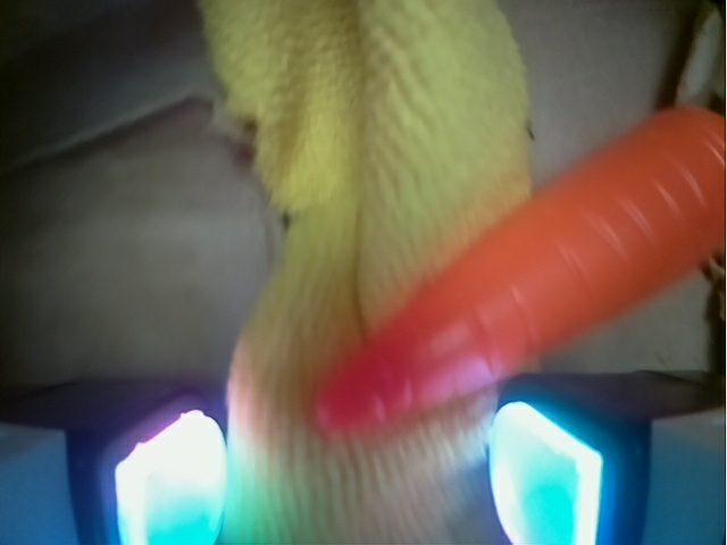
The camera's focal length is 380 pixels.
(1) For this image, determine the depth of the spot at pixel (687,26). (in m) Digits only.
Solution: 0.082
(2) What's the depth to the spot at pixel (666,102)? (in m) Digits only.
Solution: 0.084
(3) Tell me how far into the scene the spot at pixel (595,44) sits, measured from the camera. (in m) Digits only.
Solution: 0.083
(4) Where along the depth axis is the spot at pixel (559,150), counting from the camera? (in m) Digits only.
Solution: 0.083
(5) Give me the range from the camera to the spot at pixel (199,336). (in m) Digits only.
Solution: 0.081
